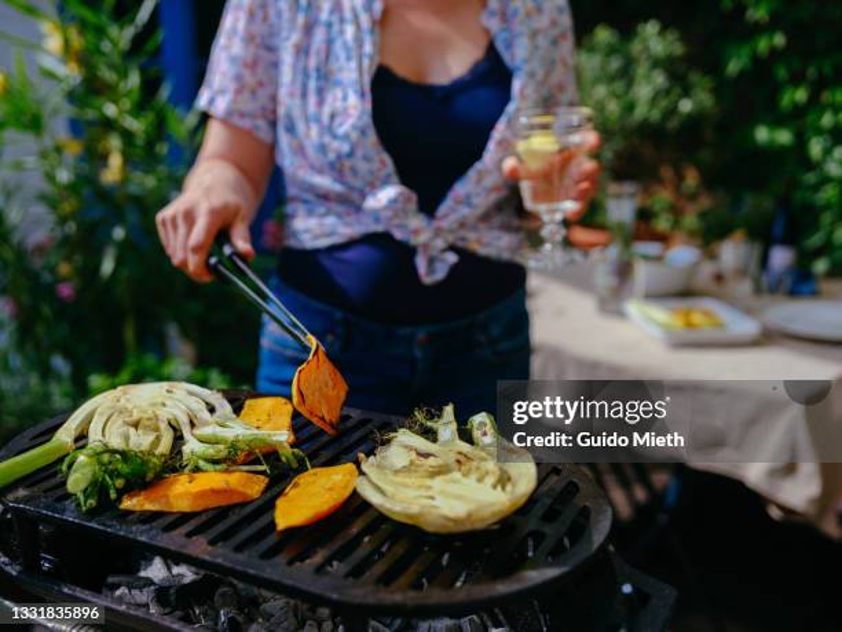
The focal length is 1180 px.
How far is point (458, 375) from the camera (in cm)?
116.2
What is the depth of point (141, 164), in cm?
216.0
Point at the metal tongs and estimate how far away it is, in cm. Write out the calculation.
Location: (255, 291)
Endpoints: (216, 240), (310, 347)
Apparent size = √((310 − 216)² + (347 − 240)²) = 142 px
Physical size ≈ 12.4 cm
Depth = focal length × physical size ÷ apparent size = 1180 × 12.4 ÷ 142 = 103.0 cm
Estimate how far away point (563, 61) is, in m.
1.245
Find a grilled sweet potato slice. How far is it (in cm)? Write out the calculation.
Location: (196, 492)
Endpoints: (120, 501), (267, 482)
Apparent size = √((267 − 120)² + (501 − 482)²) = 148 px
Physical size ≈ 11.1 cm
Depth = focal length × physical size ÷ apparent size = 1180 × 11.1 ÷ 148 = 88.5 cm
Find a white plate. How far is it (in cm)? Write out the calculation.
Location: (699, 336)
Endpoints: (626, 314), (761, 329)
Apparent size = √((761 − 626)² + (329 − 314)²) = 136 px
Physical size ≈ 17.9 cm
Depth = focal length × physical size ÷ apparent size = 1180 × 17.9 ÷ 136 = 155.3 cm
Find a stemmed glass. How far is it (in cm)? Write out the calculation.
Location: (551, 175)
Endpoints: (546, 269), (556, 109)
Apparent size = √((556 − 546)² + (269 − 109)²) = 160 px
Physical size ≈ 16.0 cm
Depth = focal length × physical size ÷ apparent size = 1180 × 16.0 ÷ 160 = 118.0 cm
